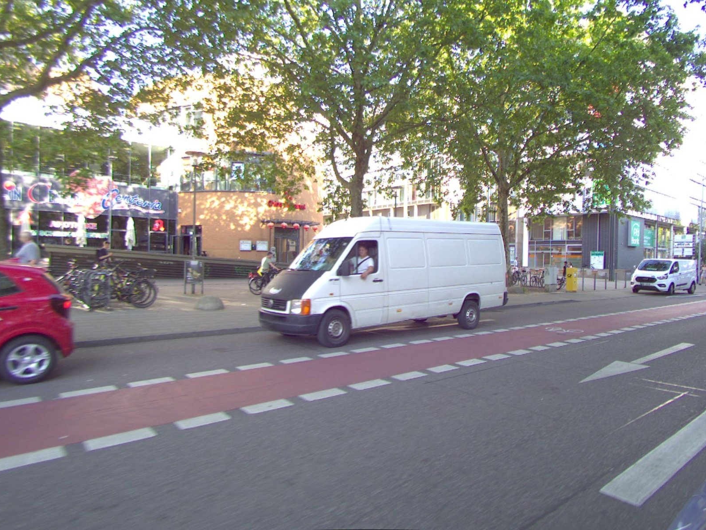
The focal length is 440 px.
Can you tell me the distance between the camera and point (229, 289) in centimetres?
1846

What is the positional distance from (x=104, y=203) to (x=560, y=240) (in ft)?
149

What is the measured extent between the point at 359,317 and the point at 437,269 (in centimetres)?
238

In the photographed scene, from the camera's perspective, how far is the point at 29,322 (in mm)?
5547

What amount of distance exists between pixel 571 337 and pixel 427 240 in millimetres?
3587

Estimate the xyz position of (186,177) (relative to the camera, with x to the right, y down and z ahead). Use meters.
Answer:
(-14.42, -7.31, 38.62)

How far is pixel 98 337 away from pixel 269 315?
119 inches

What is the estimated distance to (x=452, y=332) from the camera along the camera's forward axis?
384 inches

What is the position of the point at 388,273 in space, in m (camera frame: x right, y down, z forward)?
(0.72, 0.17, 8.83)

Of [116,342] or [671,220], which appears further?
[671,220]

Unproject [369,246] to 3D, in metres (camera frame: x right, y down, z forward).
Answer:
(0.35, -0.38, 9.16)

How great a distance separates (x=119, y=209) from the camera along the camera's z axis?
36.5m

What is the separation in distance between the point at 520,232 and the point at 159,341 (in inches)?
2132

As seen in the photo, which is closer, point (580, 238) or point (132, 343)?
point (132, 343)

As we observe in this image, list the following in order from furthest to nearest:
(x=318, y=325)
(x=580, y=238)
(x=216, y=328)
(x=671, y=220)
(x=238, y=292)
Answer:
(x=671, y=220) → (x=580, y=238) → (x=238, y=292) → (x=216, y=328) → (x=318, y=325)

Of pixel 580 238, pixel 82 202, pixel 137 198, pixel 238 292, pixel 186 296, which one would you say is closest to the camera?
pixel 186 296

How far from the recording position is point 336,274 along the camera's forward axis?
319 inches

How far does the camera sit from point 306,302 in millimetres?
7777

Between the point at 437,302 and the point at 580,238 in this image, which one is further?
the point at 580,238

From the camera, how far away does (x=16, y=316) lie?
5494mm

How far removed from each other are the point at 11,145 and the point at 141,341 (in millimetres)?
5636

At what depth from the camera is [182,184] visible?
129ft

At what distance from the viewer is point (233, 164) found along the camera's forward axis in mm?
20671
